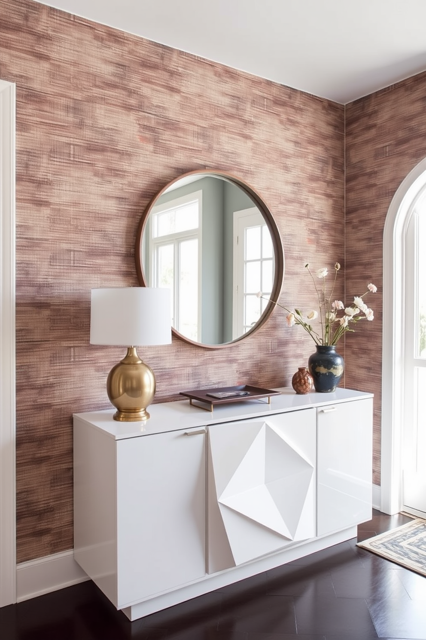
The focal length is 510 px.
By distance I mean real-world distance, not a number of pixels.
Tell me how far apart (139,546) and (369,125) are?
110 inches

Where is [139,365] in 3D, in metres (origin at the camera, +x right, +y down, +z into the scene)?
(-0.32, 0.20, 2.22)

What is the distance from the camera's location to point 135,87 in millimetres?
2541

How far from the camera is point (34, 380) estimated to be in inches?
89.6

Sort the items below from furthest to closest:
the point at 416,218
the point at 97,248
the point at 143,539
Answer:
the point at 416,218
the point at 97,248
the point at 143,539

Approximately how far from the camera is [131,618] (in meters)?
2.07

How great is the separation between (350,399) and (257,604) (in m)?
1.12

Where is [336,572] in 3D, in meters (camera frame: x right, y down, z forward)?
(0.60, 1.22, 2.47)

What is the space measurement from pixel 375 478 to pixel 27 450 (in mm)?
2147

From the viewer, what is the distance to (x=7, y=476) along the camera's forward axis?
7.19 feet

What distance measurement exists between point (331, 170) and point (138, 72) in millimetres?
1437

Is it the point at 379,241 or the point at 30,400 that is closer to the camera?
the point at 30,400

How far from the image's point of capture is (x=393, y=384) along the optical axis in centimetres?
314

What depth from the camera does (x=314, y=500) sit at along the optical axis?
2.59m

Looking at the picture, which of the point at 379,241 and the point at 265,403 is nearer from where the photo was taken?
the point at 265,403

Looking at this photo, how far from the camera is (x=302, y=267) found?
323cm

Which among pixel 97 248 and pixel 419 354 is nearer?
pixel 97 248

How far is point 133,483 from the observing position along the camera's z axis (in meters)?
2.03

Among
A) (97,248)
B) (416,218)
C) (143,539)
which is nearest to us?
(143,539)

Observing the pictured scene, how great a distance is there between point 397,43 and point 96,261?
1.90 metres

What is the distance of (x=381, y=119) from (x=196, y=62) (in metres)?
1.23

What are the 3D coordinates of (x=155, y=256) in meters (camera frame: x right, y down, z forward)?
(-0.29, -0.32, 2.60)

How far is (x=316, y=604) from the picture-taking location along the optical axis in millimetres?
2195
